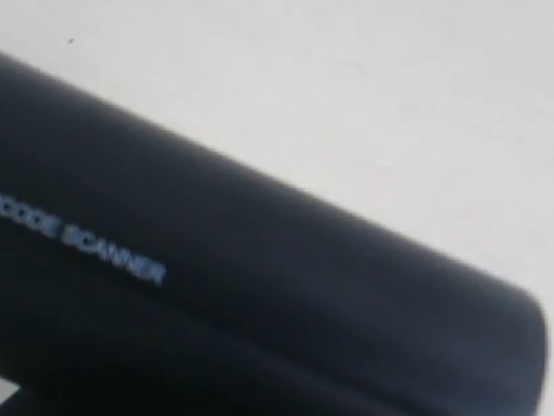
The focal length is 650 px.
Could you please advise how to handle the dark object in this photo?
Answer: Hold it gently but firmly around its body, and avoid dropping or knocking it.
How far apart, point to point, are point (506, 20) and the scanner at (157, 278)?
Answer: 273 millimetres
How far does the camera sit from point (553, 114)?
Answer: 289 millimetres
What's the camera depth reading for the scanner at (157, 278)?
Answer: 78 millimetres
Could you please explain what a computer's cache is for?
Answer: A cache keeps frequently used data close at hand so that it can be accessed more quickly.
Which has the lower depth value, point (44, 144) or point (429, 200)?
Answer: Point (44, 144)
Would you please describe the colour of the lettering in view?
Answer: Pale, whitish-blue
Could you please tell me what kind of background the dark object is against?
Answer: A plain, pale surface
